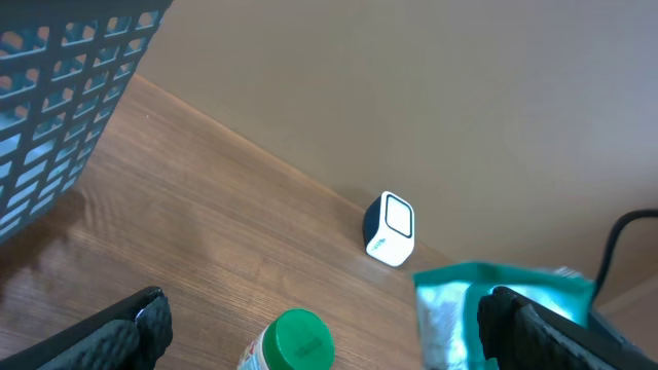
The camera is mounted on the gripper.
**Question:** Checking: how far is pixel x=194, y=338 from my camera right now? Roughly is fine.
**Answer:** 34 cm

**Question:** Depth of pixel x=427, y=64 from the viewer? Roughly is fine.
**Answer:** 60 cm

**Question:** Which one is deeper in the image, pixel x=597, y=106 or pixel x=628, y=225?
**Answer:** Pixel x=628, y=225

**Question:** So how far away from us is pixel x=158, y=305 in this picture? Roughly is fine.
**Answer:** 9 cm

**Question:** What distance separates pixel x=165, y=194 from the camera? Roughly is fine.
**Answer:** 45 cm

